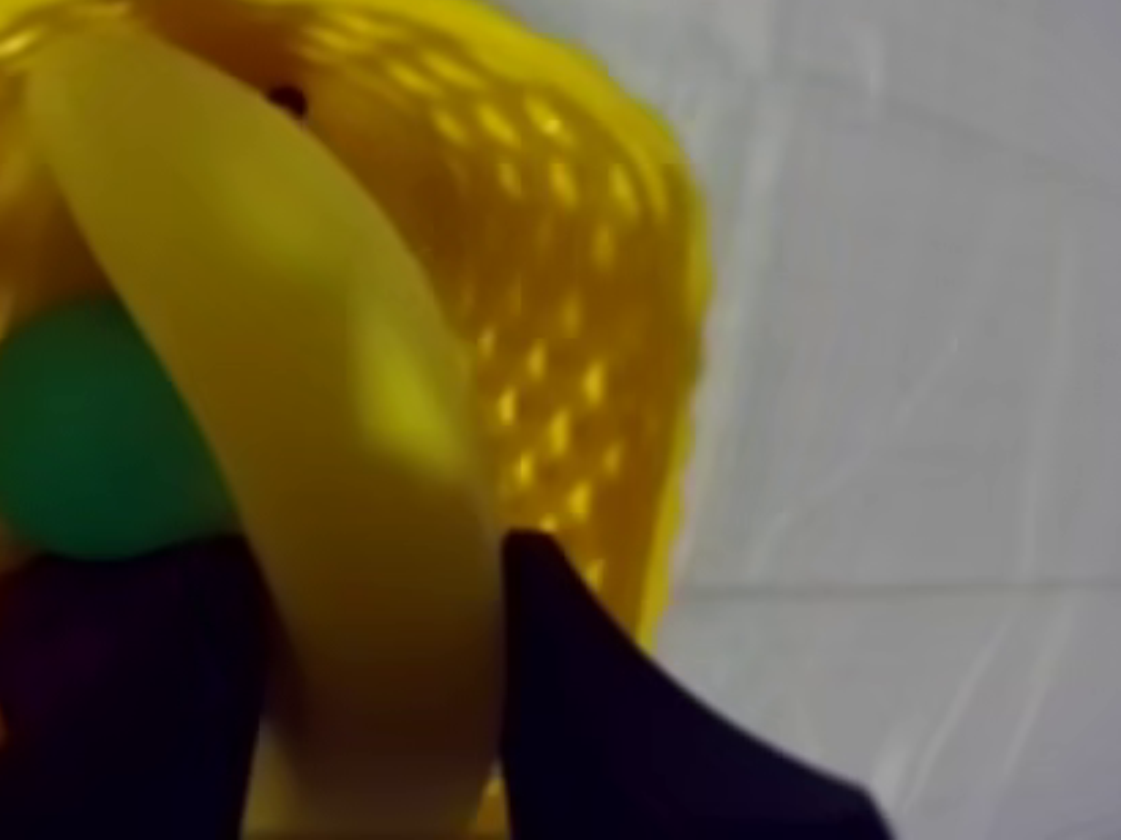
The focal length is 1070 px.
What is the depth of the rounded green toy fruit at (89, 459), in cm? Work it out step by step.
True span ≈ 5.6 cm
Opposite edges: (22, 325), (135, 552)
Apparent span = √((135 − 22)² + (552 − 325)²) = 254 px
Distance from the camera = focal length × true span ÷ apparent span = 1070 × 5.6 ÷ 254 = 23.6 cm
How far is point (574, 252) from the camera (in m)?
0.239
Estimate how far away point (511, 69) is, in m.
0.196
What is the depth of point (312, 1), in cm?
17.2
